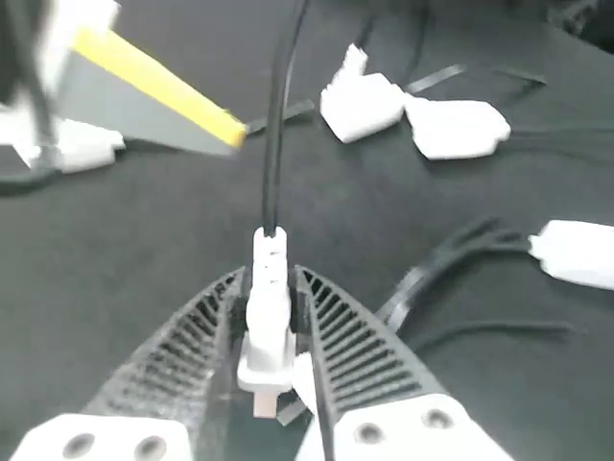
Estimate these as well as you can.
Estimate the true distance between the point at (116, 363) and the white two-prong plug near (267, 318). -> approx. 5.1 inches
Estimate the true distance between the point at (37, 60) and the point at (129, 425). -> approx. 3.4 inches
Estimate the true distance between the point at (260, 147) and the point at (175, 100). -> approx. 6.4 inches
Estimate the true distance between the point at (354, 288) and the point at (530, 291). -> approx. 3.8 inches
